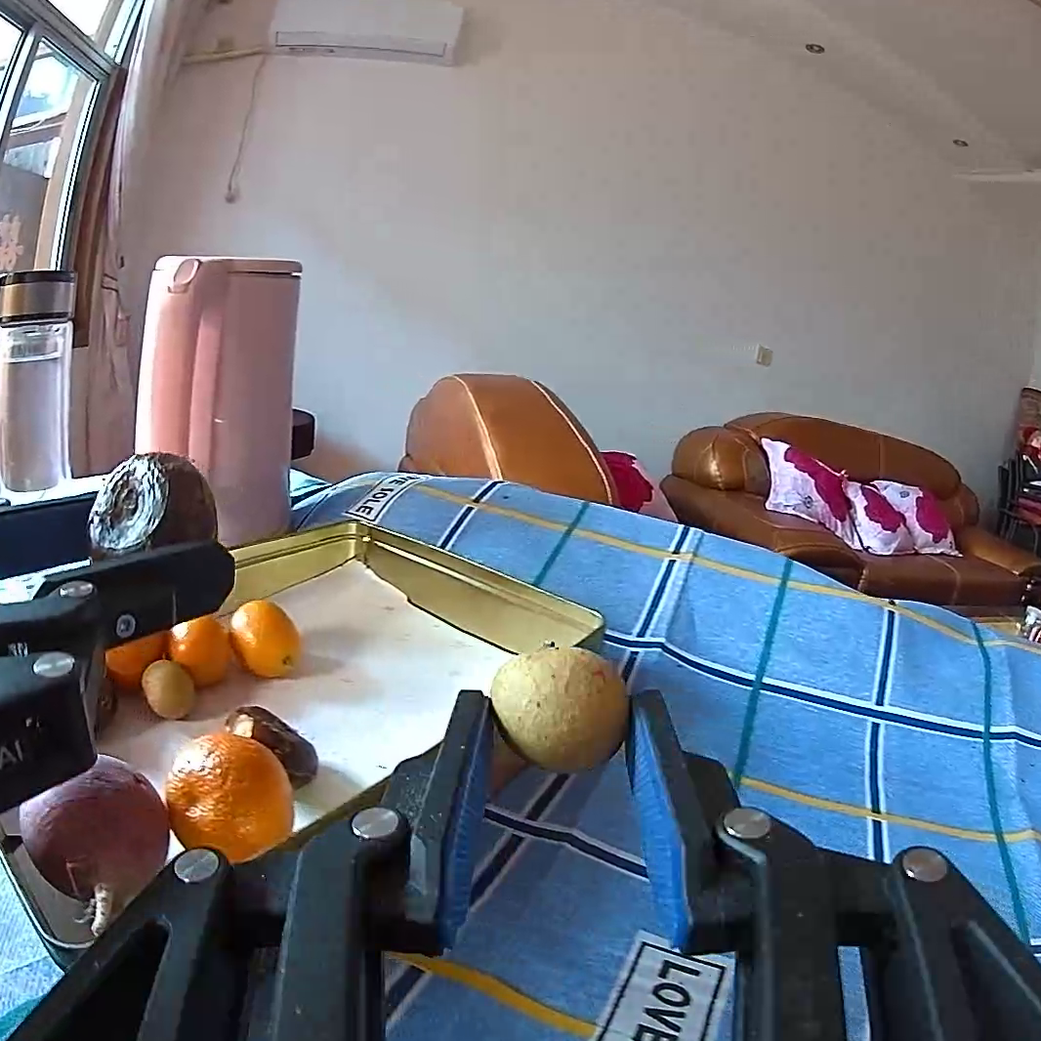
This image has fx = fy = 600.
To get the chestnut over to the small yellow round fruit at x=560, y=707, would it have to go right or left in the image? Right
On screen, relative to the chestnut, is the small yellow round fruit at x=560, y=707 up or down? Down
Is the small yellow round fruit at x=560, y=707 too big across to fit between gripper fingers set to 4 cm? No
